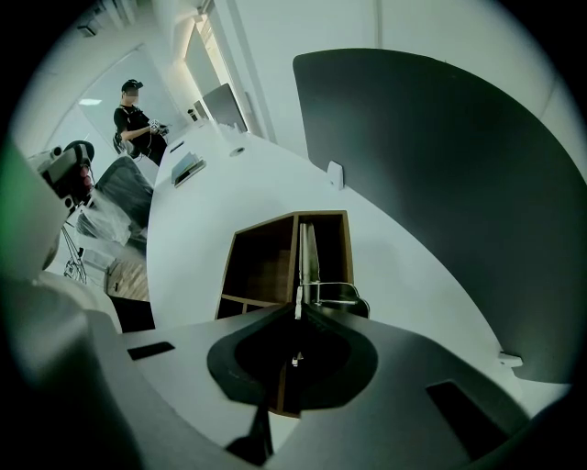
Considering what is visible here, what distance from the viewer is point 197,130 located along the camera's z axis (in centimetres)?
95.0

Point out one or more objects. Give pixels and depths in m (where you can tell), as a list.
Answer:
- container [261, 262]: 0.245 m
- person [136, 124]
- chair [124, 187]

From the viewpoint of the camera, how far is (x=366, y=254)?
226 mm

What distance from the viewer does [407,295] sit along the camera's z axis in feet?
0.592

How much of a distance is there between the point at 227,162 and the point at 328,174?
408mm

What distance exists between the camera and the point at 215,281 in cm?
25.6

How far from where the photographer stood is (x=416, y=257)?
20.2 cm

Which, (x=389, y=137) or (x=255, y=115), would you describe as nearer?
(x=389, y=137)

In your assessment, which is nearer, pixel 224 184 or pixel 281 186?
pixel 281 186

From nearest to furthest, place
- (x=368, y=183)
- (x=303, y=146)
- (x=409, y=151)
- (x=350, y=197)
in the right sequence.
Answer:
(x=409, y=151)
(x=368, y=183)
(x=350, y=197)
(x=303, y=146)

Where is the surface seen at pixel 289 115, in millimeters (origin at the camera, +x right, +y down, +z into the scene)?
(-18, -433, 404)

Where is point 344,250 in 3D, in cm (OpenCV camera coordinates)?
(5.3, 1.5, 14.0)

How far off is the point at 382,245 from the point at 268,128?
2.192 feet

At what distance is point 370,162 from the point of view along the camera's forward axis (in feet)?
0.647

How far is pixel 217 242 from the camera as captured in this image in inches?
11.76

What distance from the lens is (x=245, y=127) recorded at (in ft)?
1.698

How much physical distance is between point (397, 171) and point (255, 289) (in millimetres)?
296

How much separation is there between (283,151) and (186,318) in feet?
1.768
